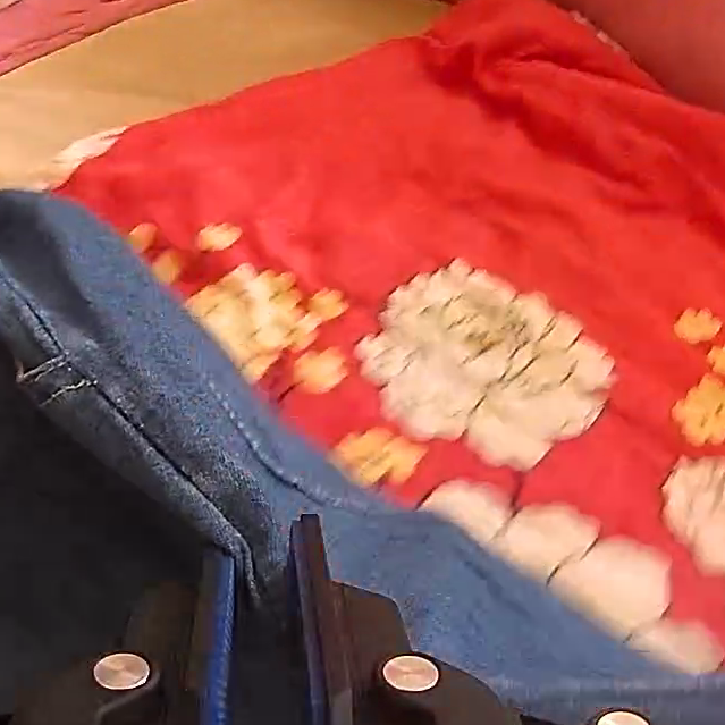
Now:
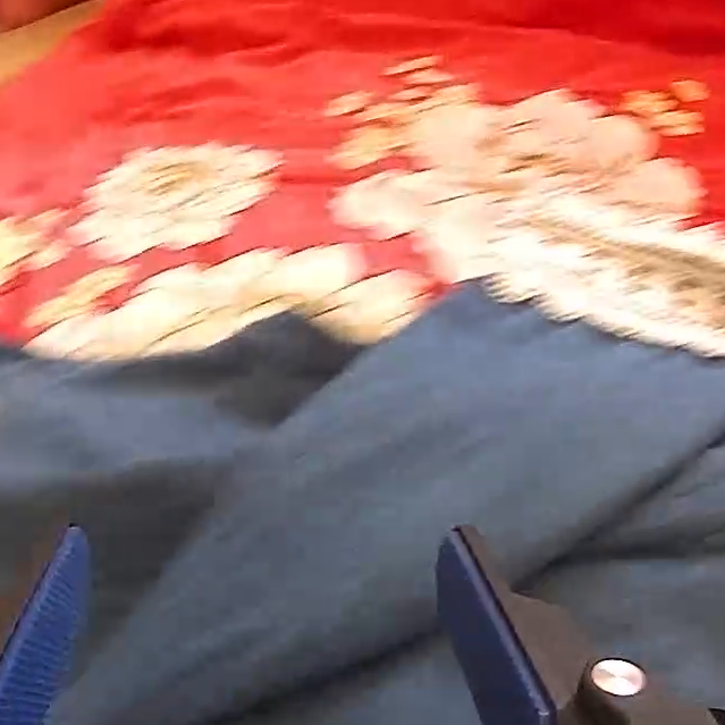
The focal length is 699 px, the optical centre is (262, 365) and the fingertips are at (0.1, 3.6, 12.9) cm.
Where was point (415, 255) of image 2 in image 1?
out of view
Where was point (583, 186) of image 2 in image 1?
out of view
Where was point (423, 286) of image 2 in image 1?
[721, 660]
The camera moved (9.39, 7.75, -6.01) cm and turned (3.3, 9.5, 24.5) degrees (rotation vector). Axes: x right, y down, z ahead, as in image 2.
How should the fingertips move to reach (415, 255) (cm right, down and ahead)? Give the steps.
Match in image 1: out of view, so can't triangulate
Estimated depth ≈ 29.0 cm
Right of the camera ≈ 6.5 cm
Down from the camera ≈ -4.7 cm
From the fingertips = (right, down, depth) − fingertips = (6.5, -4.7, 29.0) − (0.1, 3.6, 12.9) = (6.4, -8.3, 16.1) cm
Between the fingers? no
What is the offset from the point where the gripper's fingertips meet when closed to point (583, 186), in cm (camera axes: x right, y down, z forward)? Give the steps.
Match in image 1: out of view, so can't triangulate
Estimated depth ≈ 29.6 cm
Right of the camera ≈ 15.1 cm
Down from the camera ≈ -8.4 cm
From the fingertips = (right, down, depth) − fingertips = (15.1, -8.4, 29.6) − (0.1, 3.6, 12.9) = (15.0, -12.0, 16.7) cm
Between the fingers? no
